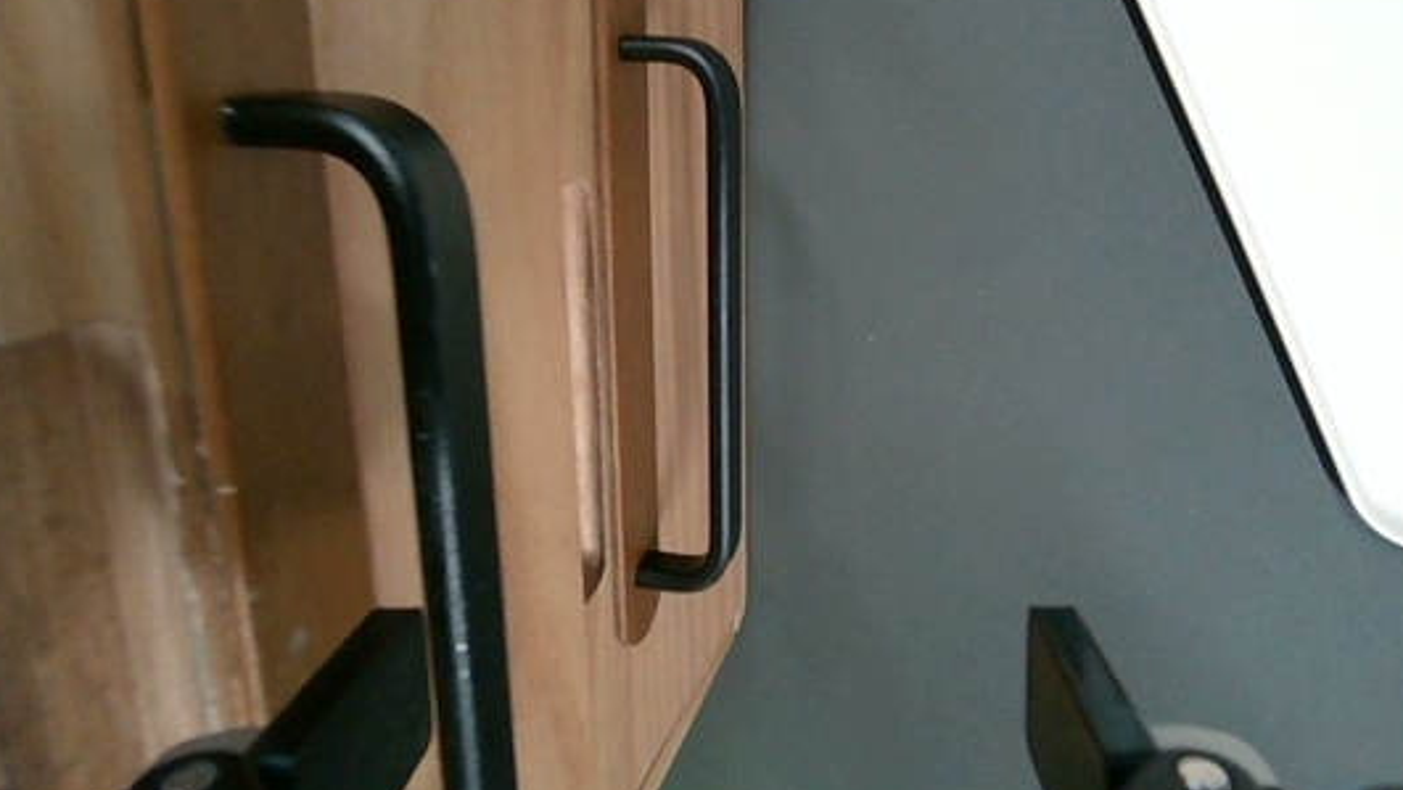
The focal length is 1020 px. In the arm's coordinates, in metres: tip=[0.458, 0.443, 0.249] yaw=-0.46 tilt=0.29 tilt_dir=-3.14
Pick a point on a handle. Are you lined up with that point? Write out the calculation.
Handle: pixel (680, 574)
Going straight down, the gripper lands at: (928, 243)
Offset right in the picture ≈ -0.059 m
Offset up in the picture ≈ -0.077 m
Picture right, in the arm's axes = (cos(yaw), sin(yaw)) = (cos(-0.46), sin(-0.46)) = (0.896, -0.444)
Picture up, in the arm's axes = (-sin(yaw), cos(yaw)) = (0.444, 0.896)
Move = offset right × picture right + offset up × picture up = -0.059 × (0.896, -0.444) + (-0.077) × (0.444, 0.896) = (-0.087, -0.043) m
New position = tip + move = (0.458, 0.443) + (-0.087, -0.043) = (0.371, 0.400) m
Length of the move = √((-0.087)² + (-0.043)²) = 0.097 m
Lined up (within 0.02 m)? 0.097 ≥ 0.02, so no
